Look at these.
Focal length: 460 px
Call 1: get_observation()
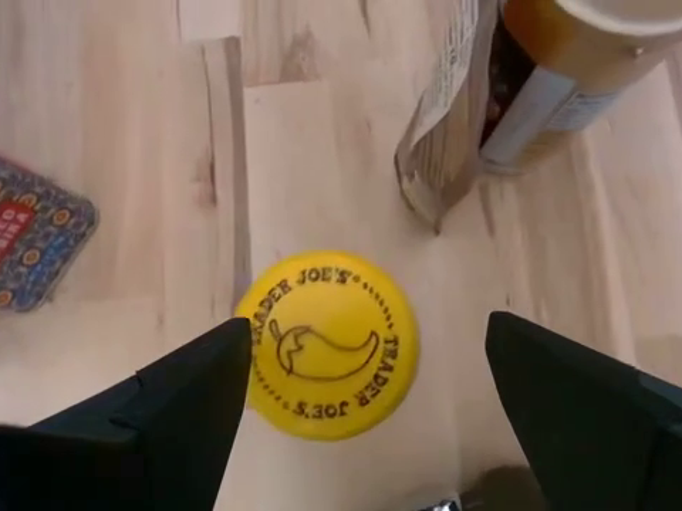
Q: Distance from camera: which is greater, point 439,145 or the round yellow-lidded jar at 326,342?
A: point 439,145
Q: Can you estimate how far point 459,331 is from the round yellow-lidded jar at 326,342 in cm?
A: 12.4
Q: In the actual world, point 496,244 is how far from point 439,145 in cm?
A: 9.0
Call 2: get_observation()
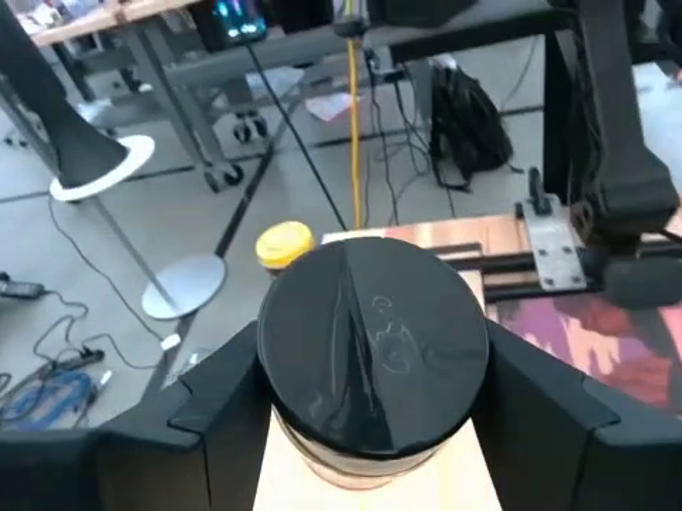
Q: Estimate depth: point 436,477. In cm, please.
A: 46.1
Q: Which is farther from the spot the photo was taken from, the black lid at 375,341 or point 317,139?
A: point 317,139
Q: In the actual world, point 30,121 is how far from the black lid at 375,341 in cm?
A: 380.7
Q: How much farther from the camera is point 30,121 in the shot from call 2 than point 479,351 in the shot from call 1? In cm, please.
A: 287.2
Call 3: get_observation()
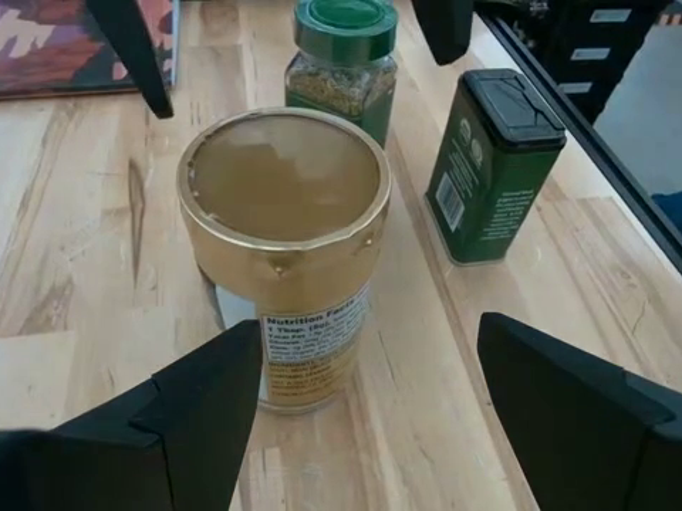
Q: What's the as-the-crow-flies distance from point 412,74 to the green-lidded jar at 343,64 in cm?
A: 19.6
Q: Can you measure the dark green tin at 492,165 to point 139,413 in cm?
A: 18.0
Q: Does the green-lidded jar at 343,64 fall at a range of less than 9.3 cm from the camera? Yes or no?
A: no
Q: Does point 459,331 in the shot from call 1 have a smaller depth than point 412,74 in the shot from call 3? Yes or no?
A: yes
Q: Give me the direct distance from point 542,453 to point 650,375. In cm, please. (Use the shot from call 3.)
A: 17.5
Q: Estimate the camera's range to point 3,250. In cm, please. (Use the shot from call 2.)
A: 282.8
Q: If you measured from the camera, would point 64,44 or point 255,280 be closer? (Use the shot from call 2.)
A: point 255,280
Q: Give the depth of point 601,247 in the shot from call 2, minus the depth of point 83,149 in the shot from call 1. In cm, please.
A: 29.4
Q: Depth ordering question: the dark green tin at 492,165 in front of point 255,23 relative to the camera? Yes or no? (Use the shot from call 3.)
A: yes
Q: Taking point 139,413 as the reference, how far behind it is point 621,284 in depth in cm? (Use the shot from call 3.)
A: 19.0
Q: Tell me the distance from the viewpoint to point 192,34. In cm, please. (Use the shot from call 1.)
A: 25.0
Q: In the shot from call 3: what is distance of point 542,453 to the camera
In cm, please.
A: 8.2
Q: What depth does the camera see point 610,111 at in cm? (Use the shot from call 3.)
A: 171.5
